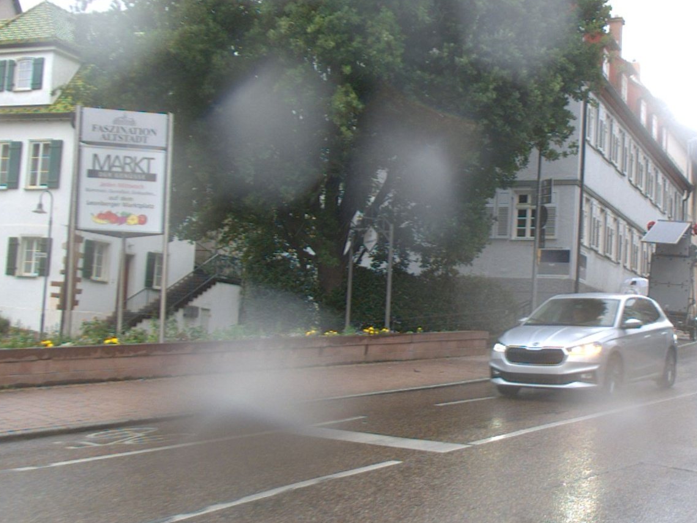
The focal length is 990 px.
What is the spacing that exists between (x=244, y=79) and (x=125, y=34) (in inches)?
100

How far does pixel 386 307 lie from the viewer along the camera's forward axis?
23514 mm

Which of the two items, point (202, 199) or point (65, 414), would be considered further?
point (202, 199)

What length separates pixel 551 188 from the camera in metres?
25.7

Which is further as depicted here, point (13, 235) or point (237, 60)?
point (13, 235)

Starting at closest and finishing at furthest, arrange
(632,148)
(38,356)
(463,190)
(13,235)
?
(38,356) < (463,190) < (632,148) < (13,235)

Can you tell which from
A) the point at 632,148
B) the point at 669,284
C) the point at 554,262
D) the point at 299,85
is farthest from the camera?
the point at 632,148

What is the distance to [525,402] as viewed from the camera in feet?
42.5

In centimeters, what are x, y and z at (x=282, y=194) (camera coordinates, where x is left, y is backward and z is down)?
(140, -2163, -139)

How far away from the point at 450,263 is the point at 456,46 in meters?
6.01

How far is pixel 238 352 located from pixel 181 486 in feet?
26.1

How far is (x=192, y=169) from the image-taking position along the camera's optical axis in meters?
21.5

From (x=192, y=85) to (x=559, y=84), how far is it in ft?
24.7

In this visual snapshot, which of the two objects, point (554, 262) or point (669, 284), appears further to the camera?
point (669, 284)

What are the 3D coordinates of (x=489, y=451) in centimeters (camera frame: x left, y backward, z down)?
(-128, -890, 164)

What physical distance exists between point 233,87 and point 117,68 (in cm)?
228

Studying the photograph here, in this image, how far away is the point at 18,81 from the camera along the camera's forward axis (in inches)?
1473

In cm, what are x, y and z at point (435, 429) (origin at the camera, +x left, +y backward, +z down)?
(-91, -1032, 169)

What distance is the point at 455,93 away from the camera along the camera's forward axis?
19.8m

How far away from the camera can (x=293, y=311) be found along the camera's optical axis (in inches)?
888

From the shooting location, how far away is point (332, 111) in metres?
19.0

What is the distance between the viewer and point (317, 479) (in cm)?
756

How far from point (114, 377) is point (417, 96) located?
867 cm
